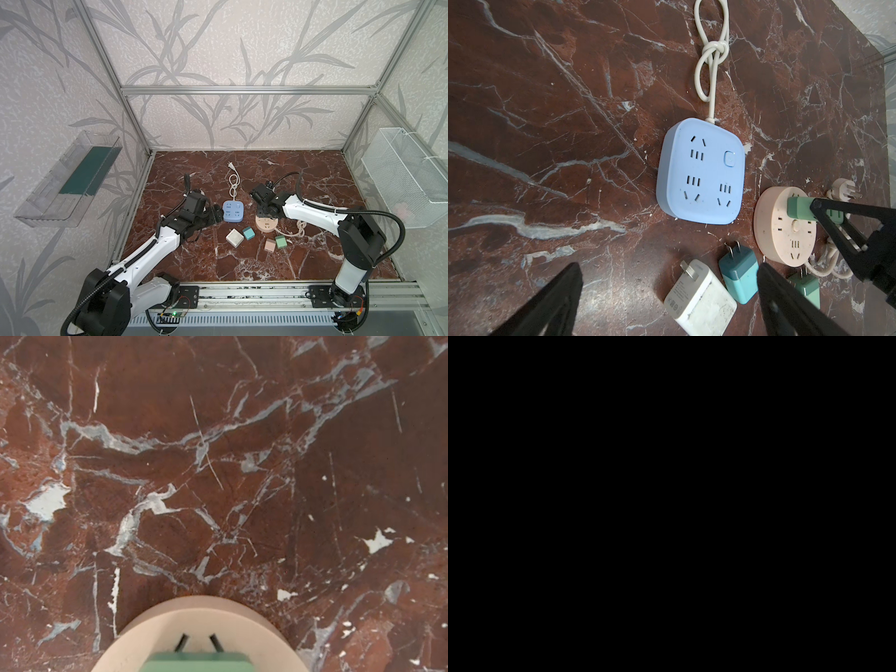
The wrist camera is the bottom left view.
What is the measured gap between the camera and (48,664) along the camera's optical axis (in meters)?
0.15

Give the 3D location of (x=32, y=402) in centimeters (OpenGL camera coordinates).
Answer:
(-9.3, 4.6, -15.5)

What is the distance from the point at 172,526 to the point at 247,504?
0.122ft

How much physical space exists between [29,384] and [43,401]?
1.1cm

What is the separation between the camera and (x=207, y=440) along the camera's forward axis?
0.16m

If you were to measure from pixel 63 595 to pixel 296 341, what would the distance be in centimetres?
15.9

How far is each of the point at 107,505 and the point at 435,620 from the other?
0.16 m

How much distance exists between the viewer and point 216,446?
0.16 m

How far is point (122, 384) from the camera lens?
0.16m

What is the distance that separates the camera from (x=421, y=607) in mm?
165

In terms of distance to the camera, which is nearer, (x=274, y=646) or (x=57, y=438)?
(x=274, y=646)

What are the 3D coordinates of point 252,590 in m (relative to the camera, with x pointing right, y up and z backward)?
(0.012, -0.039, -0.158)

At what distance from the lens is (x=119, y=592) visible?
0.15 meters

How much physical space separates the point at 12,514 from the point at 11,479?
0.052 feet

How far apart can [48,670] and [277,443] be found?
14.8cm

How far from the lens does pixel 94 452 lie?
0.16 meters

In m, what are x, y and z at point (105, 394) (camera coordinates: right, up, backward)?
(-0.058, 0.049, -0.159)

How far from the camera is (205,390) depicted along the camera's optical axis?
6.44 inches

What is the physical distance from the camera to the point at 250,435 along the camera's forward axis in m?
0.16

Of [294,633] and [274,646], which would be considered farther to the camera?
[294,633]

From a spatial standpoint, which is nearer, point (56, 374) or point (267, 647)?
point (267, 647)
